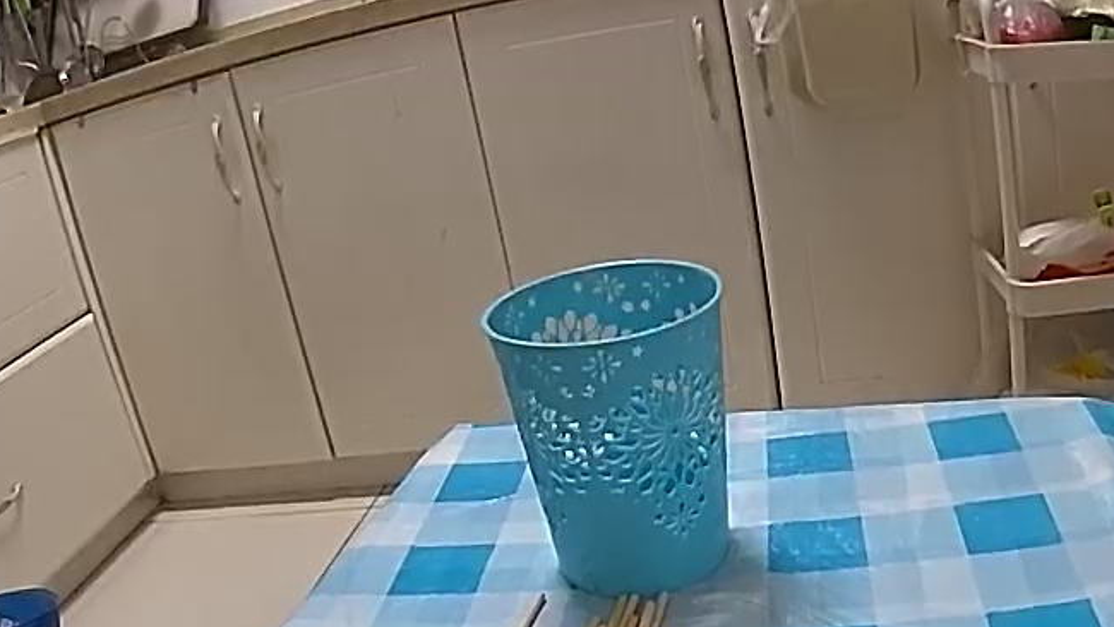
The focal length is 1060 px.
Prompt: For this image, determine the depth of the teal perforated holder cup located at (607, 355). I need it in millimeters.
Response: Depth: 509 mm.

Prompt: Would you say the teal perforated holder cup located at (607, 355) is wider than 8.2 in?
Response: no

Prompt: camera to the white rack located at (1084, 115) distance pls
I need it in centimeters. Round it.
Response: Approximately 123 cm.

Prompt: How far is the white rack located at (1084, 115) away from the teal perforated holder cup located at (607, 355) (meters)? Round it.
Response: Somewhere around 1.09 m.

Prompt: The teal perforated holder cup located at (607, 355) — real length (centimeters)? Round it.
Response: It's 20 cm long.

